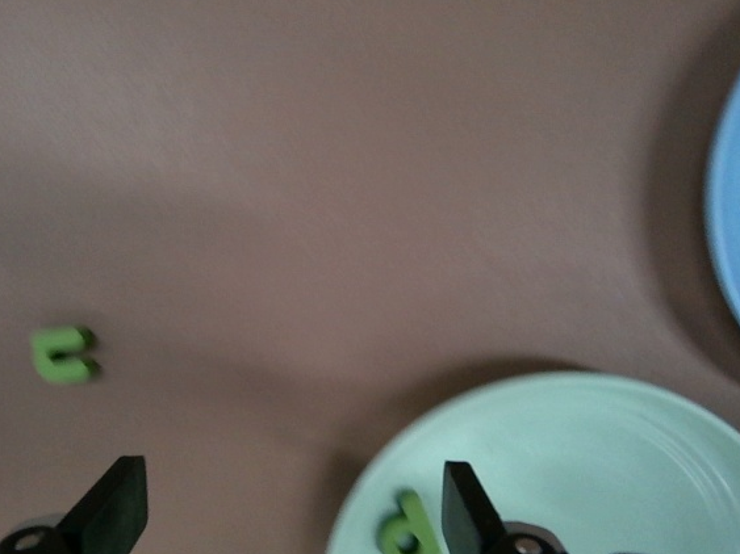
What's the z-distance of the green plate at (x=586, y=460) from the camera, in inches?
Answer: The green plate at (x=586, y=460) sits about 8.8in away.
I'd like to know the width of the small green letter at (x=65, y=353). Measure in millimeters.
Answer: That'd be about 25mm.
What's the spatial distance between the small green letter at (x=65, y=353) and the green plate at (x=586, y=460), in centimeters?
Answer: Close to 24.0cm.
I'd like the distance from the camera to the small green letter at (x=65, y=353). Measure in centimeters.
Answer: Estimated at 23.4cm.
